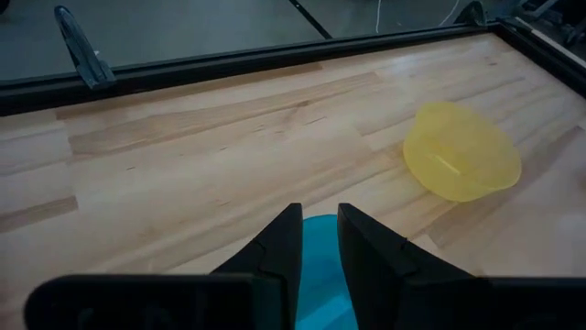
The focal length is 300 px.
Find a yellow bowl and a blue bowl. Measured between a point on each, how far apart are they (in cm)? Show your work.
Yellow bowl: at (461, 154), depth ≈ 36.5 cm
Blue bowl: at (324, 306), depth ≈ 21.9 cm
Difference in the image plane ≈ 21.9 cm
Depth difference = 36.5 - 21.9 = 14.6 cm
Total distance = √(difference in the image plane² + depth difference²) = √(21.9² + 14.6²) = 26.3 cm
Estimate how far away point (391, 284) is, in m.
0.06
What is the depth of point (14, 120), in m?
0.24
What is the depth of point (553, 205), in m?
0.35
